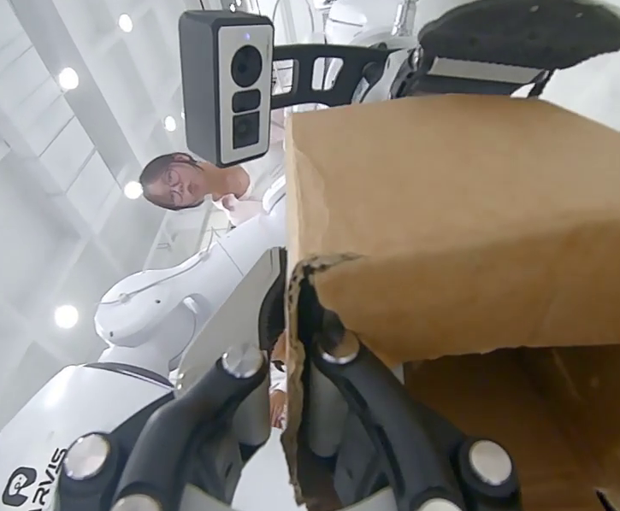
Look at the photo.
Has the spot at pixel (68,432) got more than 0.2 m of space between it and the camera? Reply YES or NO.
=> YES
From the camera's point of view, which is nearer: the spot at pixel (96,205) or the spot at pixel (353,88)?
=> spot at pixel (353,88)
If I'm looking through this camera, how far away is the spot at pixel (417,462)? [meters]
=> 0.06
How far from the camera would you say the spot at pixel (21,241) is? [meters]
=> 3.97
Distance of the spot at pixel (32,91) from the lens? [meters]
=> 3.95
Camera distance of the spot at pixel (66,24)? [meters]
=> 4.01
